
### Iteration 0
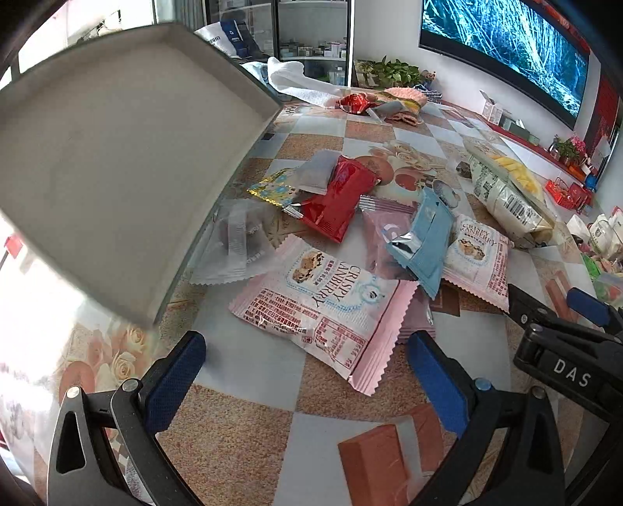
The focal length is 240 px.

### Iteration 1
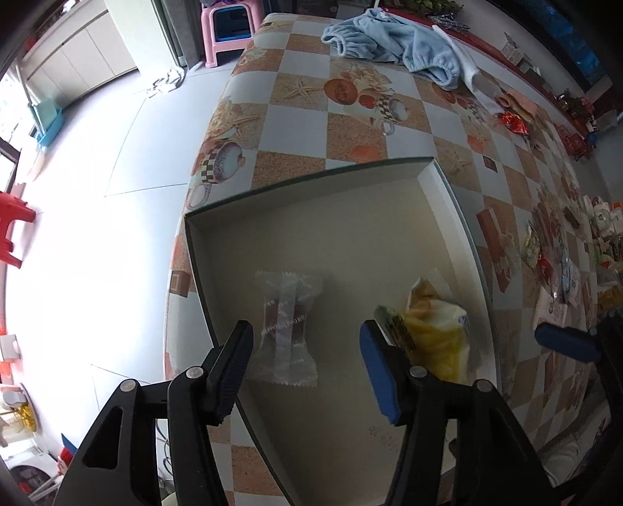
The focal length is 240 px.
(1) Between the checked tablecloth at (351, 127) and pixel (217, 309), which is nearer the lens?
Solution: Pixel (217, 309).
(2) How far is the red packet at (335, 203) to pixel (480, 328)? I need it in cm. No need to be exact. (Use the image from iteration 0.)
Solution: About 13 cm.
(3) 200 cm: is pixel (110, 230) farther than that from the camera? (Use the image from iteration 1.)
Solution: No.
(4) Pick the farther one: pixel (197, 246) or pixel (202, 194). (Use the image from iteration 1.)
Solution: Pixel (202, 194).
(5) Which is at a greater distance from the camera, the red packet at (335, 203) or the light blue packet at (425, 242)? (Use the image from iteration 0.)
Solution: The red packet.
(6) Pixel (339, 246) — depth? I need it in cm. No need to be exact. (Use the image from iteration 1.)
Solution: About 18 cm.
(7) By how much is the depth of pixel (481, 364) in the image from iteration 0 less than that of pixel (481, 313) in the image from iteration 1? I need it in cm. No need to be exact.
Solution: 5 cm.
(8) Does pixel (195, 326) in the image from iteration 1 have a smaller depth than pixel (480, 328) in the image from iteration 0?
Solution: No.
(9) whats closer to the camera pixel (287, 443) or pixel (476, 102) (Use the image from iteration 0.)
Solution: Pixel (287, 443).
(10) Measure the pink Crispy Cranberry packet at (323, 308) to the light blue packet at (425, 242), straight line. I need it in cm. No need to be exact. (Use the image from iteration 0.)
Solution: About 7 cm.
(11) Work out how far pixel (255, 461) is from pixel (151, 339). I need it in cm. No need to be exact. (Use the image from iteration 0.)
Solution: About 9 cm.
